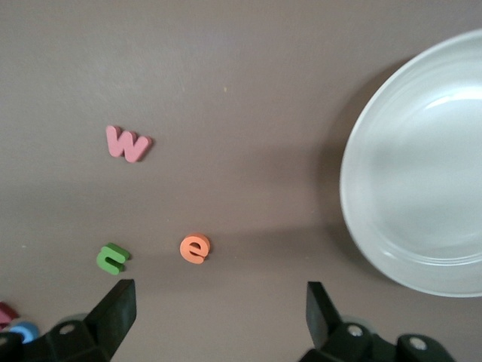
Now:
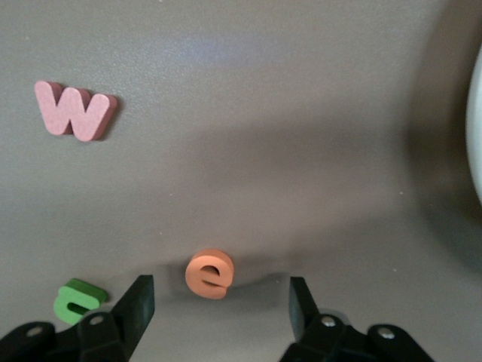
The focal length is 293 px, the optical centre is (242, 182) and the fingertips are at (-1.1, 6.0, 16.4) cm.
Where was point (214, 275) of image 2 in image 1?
[197, 248]
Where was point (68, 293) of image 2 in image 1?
[106, 251]
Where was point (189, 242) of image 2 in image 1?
[184, 227]
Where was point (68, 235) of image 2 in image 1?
[111, 216]
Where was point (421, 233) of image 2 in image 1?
[321, 236]
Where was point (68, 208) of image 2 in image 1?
[114, 199]
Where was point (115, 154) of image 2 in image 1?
[147, 171]
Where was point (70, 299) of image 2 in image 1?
[107, 255]
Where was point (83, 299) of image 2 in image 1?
[116, 255]
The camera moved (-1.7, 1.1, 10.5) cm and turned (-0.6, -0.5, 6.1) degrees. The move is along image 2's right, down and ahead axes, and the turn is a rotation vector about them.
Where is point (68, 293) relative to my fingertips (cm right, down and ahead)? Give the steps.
Match in image 1: (106, 251)
Lens distortion: small
Corrected for the turn = (106, 251) rotated by (0.6, 0.5, -6.1) degrees = (117, 261)
Disparity in x = 117 − 68 = 49 px
Pixels from centre = 117 − 242 = -125 px
Depth = (focal length × move right − pixels from centre × move ahead) ÷ disparity = (293 × (-1.7) − (-125) × 10.5) ÷ 49 = (-498.1 − (-1312.5)) ÷ 49 = 814.4 ÷ 49 = 16.6 cm
Right of the camera ≈ -10.0 cm
Down from the camera ≈ 6.4 cm
From the fingertips = (right, down, depth) − fingertips = (-10.0, 6.4, 16.6) − (-1.1, 6.0, 16.4) = (-8.9, 0.4, 0.2) cm
Between the fingers? no
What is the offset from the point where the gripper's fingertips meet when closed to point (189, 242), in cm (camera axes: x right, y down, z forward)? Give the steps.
Match in image 1: (184, 227)
Lens distortion: small
Corrected for the turn = (184, 227) rotated by (0.6, 0.5, -6.1) degrees = (192, 230)
Disparity in y = 230 − 242 = -12 px
Pixels from centre = 230 − 182 = 48 px
Depth = (focal length × move down − pixels from centre × move ahead) ÷ disparity = (293 × 1.1 − 48 × 10.5) ÷ (-12) = (322.3 − 504) ÷ (-12) = -181.7 ÷ (-12) = 15.1 cm
Right of the camera = (x − centre x) × depth ÷ focal length = (189 − 242) × 15.1 ÷ 293 = -2.7 cm
Down from the camera = (y − centre y) × depth ÷ focal length = (242 − 182) × 15.1 ÷ 293 = 3.1 cm
From the fingertips = (right, down, depth) − fingertips = (-2.7, 3.1, 15.1) − (-1.1, 6.0, 16.4) = (-1.6, -2.9, -1.3) cm
Between the fingers? no
